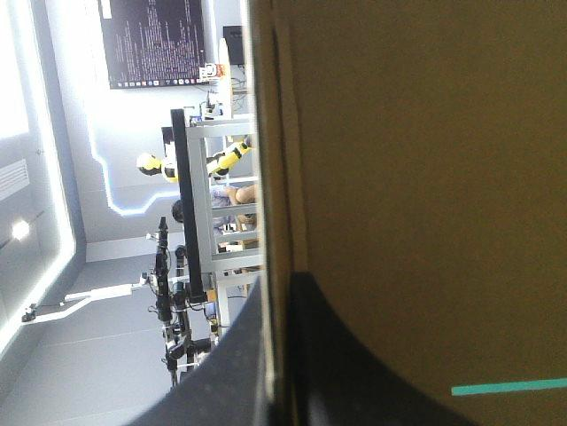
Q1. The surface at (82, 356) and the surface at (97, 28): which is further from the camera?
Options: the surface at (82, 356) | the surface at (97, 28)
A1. the surface at (97, 28)

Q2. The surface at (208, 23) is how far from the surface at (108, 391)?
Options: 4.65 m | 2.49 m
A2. 2.49 m

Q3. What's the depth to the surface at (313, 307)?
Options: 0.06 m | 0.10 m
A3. 0.10 m

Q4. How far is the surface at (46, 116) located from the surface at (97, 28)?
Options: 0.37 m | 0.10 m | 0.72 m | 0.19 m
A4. 0.72 m

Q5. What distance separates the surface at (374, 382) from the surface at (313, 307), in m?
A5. 0.03 m

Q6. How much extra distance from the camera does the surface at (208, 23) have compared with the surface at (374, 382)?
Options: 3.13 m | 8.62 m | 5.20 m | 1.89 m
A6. 3.13 m

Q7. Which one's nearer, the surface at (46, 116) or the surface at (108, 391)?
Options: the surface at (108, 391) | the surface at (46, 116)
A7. the surface at (108, 391)

